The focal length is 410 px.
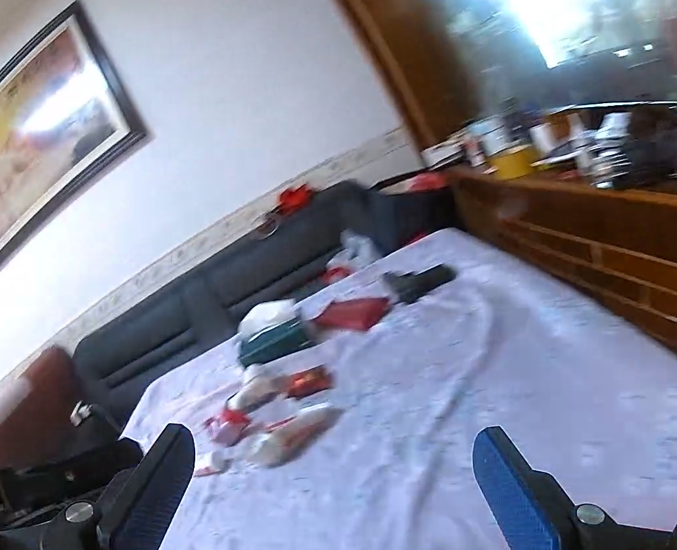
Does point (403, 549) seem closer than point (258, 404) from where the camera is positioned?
Yes

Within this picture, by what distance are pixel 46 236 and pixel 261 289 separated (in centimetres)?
135.6

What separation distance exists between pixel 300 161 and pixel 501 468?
1961mm

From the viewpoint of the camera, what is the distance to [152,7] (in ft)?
5.324

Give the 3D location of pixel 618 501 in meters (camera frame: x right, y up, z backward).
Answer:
(0.223, -0.169, -0.221)

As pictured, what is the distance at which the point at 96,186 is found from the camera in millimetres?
1843

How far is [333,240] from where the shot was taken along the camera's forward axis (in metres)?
1.776

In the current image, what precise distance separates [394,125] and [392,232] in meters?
0.702

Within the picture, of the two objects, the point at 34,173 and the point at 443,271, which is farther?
the point at 34,173

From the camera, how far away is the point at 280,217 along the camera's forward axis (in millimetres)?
1855

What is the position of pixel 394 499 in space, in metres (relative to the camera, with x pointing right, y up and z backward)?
(0.056, -0.216, -0.345)

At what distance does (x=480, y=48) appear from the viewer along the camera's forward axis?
97.3 centimetres

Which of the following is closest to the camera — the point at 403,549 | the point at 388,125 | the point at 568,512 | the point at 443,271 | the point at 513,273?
the point at 568,512

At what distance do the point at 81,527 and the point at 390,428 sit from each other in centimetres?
42.5

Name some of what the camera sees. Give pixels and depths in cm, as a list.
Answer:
- wooden cabinet (604, 233): 60.6 cm
- dark sofa (183, 312): 181.2 cm

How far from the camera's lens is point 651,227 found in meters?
0.483

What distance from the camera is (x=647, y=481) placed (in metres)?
0.218

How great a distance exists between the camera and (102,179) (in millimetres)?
1841
